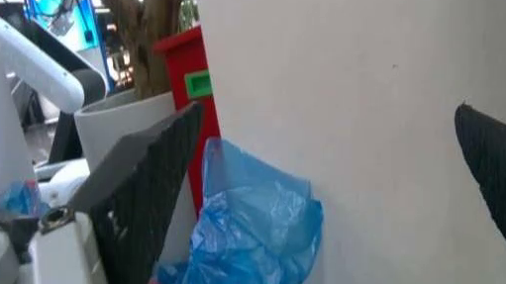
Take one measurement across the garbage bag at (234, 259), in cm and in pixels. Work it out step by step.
Physical span ~ 15.7 cm
Endpoints: (190, 245), (302, 282)
Span in pixels = sqrt((302 - 190)**2 + (282 - 245)**2) = 118 px
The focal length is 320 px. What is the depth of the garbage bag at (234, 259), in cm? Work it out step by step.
Depth = focal length * physical span / span in pixels = 320 * 15.7 / 118 = 42.6 cm
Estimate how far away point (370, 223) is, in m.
0.483
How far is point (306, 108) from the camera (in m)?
0.467
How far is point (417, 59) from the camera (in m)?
0.425
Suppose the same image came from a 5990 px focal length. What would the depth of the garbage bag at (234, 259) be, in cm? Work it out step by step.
Depth = focal length * physical span / span in pixels = 5990 * 15.7 / 118 = 797.0 cm
